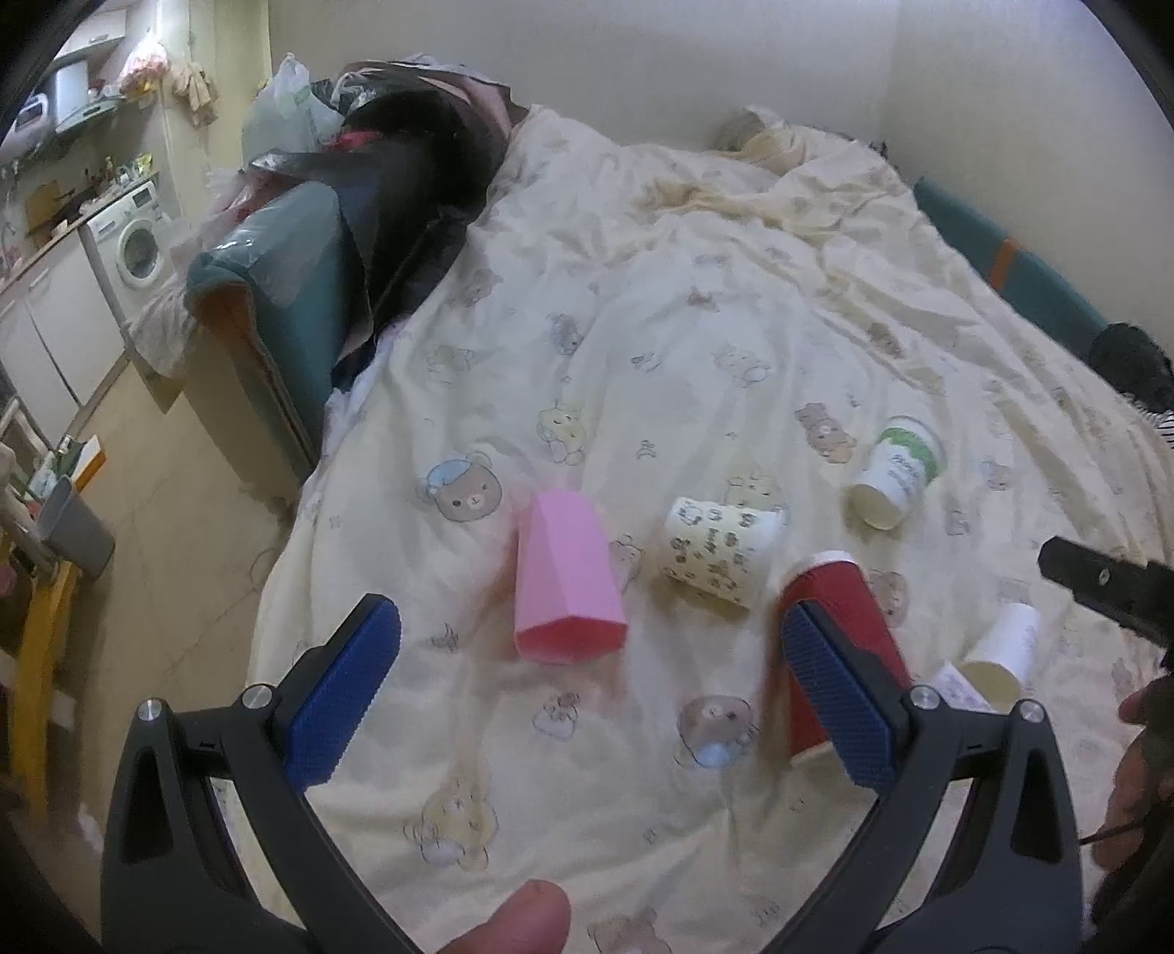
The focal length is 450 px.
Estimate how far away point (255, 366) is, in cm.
28.2
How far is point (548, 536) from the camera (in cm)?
25.9
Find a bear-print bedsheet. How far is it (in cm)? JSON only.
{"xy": [660, 351], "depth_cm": 43.5}
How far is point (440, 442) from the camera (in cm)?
31.2
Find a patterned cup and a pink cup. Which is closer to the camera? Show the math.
Patterned cup: at (715, 552), depth: about 25.9 cm
Pink cup: at (566, 591), depth: about 22.8 cm
Depths: 22.8 < 25.9
Closer: pink cup
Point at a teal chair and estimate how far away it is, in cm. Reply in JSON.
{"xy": [282, 293], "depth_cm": 27.5}
